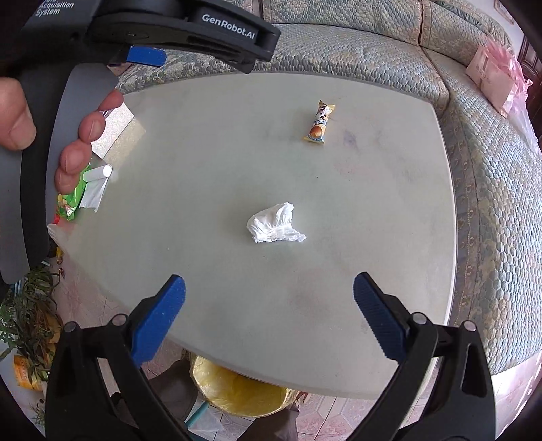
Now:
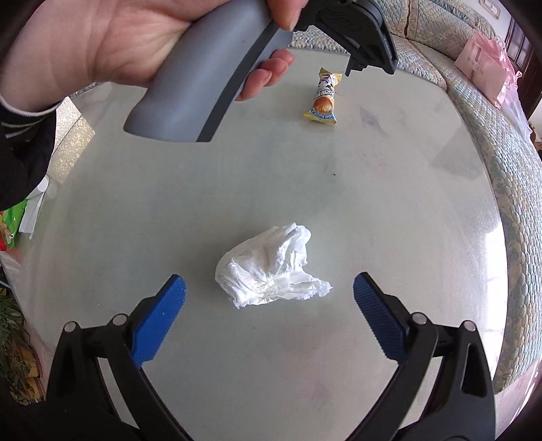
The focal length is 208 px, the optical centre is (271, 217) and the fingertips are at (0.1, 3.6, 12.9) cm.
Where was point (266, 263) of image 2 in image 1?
[272, 220]
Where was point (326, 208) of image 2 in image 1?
[308, 196]
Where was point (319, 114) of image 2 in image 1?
[313, 137]
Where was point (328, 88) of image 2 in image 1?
[321, 118]
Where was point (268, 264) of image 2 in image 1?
[272, 220]
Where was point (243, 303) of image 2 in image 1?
[259, 240]
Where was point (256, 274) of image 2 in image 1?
[266, 225]
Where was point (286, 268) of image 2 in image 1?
[280, 222]
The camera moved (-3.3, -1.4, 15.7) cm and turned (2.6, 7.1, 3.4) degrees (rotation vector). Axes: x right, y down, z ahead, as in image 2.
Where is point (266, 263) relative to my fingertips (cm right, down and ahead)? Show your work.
Same point in image 1: (272, 220)
Lens distortion: small
Without the rotation = (272, 220) rotated by (-2.6, -7.1, -3.4) degrees = (247, 230)
Shift in y = 230 - 263 = -33 px
Pixels from centre = 230 - 217 = 13 px
Depth = (focal length · move down - pixels from centre · move ahead) / shift = (208 · (-1.4) - 13 · 15.7) / (-33) = (-291.2 - 204.1) / (-33) = -495.3 / (-33) = 15.0 cm
Right of the camera = (x - centre x) · depth / focal length = (266 - 271) · 15.0 / 208 = -0.4 cm
Down from the camera = (y - centre y) · depth / focal length = (263 - 217) · 15.0 / 208 = 3.3 cm
Offset = (right, down, depth) - fingertips = (-0.4, 3.3, 15.0) - (0.1, 3.6, 12.9) = (-0.5, -0.3, 2.1) cm
Would closing now pinch that exact spot? no
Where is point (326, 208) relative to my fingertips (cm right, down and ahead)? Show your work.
Same point in image 1: (308, 196)
Lens distortion: small
Without the rotation = (308, 196) rotated by (-2.6, -7.1, -3.4) degrees = (281, 204)
Shift in x = 281 - 326 = -45 px
Pixels from centre = 281 - 271 = 10 px
Depth = (focal length · move right - pixels from centre · move ahead) / shift = (208 · (-3.3) - 10 · 15.7) / (-45) = (-686.4 - 157) / (-45) = -843.4 / (-45) = 18.7 cm
Right of the camera = (x - centre x) · depth / focal length = (326 - 271) · 18.7 / 208 = 4.9 cm
Down from the camera = (y - centre y) · depth / focal length = (208 - 217) · 18.7 / 208 = -0.8 cm
Offset = (right, down, depth) - fingertips = (4.9, -0.8, 18.7) - (0.1, 3.6, 12.9) = (4.8, -4.4, 5.8) cm
Would closing now pinch that exact spot? no
